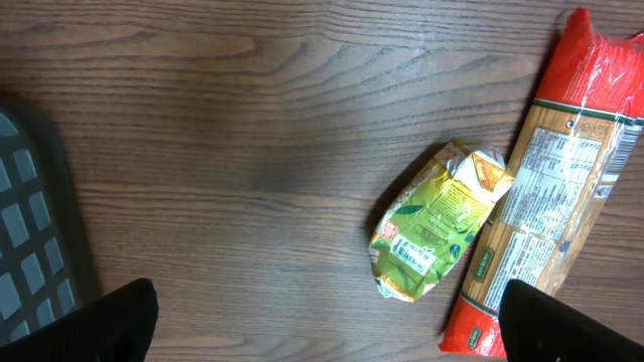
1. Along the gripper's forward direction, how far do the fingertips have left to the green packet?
Measured along the approach axis, the fingertips are short of the green packet by 13.8 centimeters.
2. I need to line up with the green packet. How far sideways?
The left/right gap between the gripper fingers and the green packet measures 8.5 centimeters to the right.
